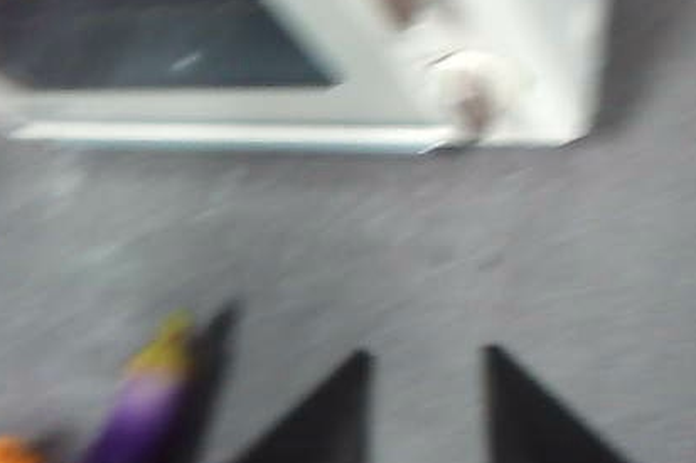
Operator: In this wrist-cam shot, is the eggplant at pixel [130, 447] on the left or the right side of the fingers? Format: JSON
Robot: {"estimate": "left"}
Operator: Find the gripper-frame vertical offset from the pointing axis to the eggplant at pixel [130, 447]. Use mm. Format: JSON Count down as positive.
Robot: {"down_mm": 157}
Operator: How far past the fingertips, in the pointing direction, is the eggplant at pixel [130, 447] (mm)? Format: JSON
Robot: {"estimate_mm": 170}
